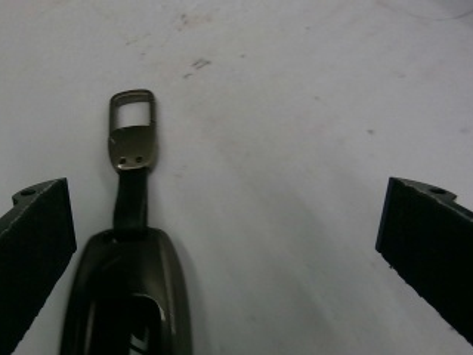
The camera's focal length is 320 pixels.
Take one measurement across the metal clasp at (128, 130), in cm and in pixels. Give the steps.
Real size ~ 2.0 cm
Edges: (110, 130), (154, 130)
Apparent size = 154 - 110 = 44 px
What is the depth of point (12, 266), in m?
0.064
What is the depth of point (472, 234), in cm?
6.6
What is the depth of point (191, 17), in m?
0.171
